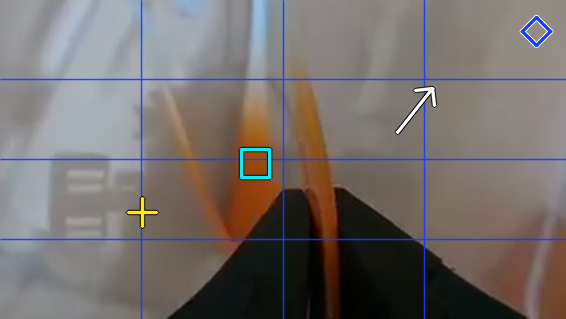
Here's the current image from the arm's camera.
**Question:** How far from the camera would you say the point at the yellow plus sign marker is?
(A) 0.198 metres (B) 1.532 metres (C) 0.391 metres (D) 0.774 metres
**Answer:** A

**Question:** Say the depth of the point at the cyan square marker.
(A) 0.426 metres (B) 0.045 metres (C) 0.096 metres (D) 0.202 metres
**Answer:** D

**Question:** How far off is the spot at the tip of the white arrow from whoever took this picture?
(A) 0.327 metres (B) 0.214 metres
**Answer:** B

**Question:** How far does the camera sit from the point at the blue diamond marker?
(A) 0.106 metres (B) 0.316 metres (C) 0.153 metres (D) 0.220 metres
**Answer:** D

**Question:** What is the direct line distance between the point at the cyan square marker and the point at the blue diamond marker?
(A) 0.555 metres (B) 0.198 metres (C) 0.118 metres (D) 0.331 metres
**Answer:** C

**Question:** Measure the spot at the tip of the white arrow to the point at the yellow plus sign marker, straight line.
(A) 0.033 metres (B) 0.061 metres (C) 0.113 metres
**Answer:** C

